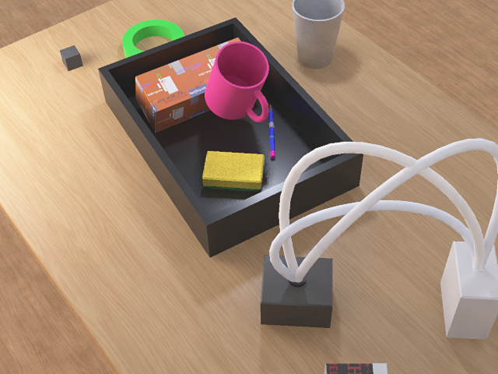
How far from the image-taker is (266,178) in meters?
1.15

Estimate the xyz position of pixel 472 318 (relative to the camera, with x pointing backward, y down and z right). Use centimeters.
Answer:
(-92.8, 16.3, 27.9)

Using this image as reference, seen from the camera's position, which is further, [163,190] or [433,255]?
[163,190]

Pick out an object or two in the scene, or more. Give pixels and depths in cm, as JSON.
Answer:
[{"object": "cup", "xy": [315, 32], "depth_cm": 124.9}, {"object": "pencil", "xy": [271, 133], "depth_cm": 120.5}]

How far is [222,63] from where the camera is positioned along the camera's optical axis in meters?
1.16

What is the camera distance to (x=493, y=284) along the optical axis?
90.5 centimetres

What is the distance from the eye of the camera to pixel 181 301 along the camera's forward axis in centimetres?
101.5

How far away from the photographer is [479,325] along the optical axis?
939 mm

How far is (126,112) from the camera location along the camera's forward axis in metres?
1.17

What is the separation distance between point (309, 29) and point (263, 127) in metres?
0.18

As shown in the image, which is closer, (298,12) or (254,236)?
(254,236)

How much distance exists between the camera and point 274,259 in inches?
36.03

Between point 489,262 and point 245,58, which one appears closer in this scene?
point 489,262

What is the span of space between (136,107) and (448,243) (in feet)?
1.84

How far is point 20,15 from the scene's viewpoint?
114.66 inches

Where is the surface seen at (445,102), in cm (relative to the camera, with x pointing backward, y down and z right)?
(-125.8, -14.3, 33.2)

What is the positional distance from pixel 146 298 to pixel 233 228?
153 mm

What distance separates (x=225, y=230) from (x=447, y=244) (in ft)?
1.05
